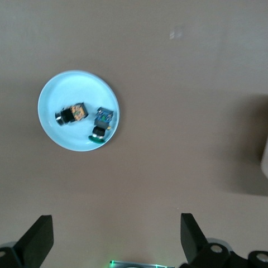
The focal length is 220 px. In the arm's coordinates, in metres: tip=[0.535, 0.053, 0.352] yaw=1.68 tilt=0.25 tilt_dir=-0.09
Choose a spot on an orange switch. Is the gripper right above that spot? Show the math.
Orange switch: at (73, 113)
Spot straight below the gripper: (135, 112)
Offset right in the image ≈ -0.135 m
Offset up in the image ≈ 0.005 m
Image right, in the arm's axes = (cos(yaw), sin(yaw)) = (cos(1.68), sin(1.68)) = (-0.109, 0.994)
Image up, in the arm's axes = (-sin(yaw), cos(yaw)) = (-0.994, -0.109)
Move = offset right * image right + offset up * image up = -0.135 * (-0.109, 0.994) + 0.005 * (-0.994, -0.109) = (0.010, -0.135) m
Target = tip + move = (0.535, 0.053) + (0.010, -0.135) = (0.545, -0.082) m
Distance to move = sqrt(0.010^2 + (-0.135)^2) = 0.135 m
Lined up (within 0.02 m)? 0.135 >= 0.02, so no
